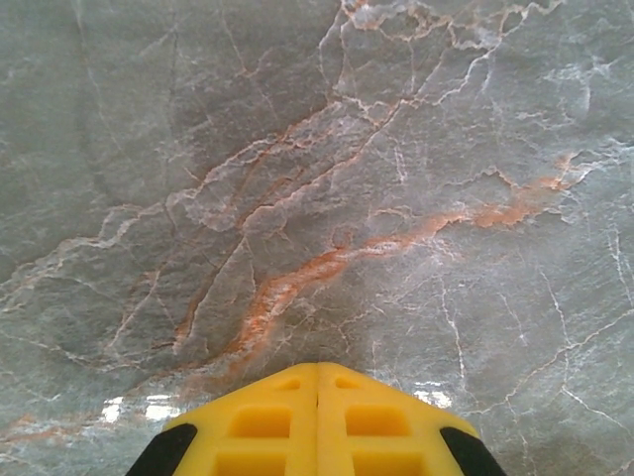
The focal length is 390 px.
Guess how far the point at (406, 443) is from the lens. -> About 59 mm
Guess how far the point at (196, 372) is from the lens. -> About 88 mm
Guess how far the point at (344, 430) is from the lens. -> About 62 mm
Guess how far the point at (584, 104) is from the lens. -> About 84 mm
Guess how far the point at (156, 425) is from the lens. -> About 91 mm
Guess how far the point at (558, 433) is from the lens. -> About 111 mm
